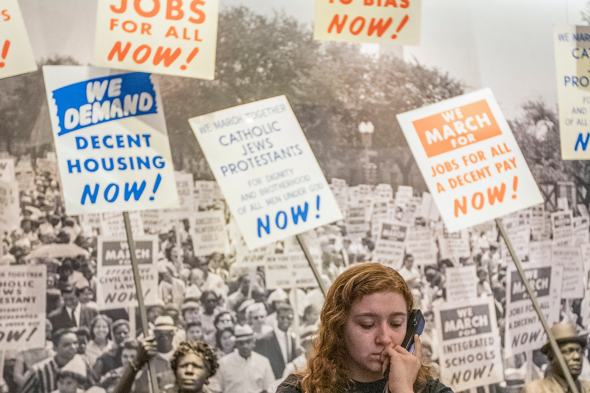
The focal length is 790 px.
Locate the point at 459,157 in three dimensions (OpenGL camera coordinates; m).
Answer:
(0.79, 0.19, -3.78)

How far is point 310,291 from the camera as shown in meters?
4.23

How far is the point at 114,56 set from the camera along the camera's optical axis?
3510 millimetres

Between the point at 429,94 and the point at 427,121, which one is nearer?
the point at 427,121

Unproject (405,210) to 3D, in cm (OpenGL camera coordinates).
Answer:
(62, -8, -444)

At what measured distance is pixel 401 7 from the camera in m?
3.63

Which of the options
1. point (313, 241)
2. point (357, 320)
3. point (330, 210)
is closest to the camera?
point (357, 320)

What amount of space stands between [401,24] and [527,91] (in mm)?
1473

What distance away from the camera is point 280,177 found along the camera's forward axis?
368cm

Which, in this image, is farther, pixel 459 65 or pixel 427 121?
pixel 459 65

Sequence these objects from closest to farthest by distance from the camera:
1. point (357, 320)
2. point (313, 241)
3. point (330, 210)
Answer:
point (357, 320), point (330, 210), point (313, 241)

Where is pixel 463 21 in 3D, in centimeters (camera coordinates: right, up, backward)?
(102, 105, -480)

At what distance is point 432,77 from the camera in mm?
4698

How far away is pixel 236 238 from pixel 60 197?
35.6 inches

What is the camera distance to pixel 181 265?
13.5 ft

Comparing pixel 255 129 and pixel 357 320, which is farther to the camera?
pixel 255 129

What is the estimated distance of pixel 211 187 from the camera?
4.26 metres

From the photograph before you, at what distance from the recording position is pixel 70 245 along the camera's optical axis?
13.2 feet

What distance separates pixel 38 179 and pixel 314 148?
4.75 ft

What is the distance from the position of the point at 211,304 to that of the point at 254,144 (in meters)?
0.91

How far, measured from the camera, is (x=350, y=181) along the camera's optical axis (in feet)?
14.5

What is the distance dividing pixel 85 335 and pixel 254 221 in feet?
3.52

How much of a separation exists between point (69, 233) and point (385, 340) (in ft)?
9.05
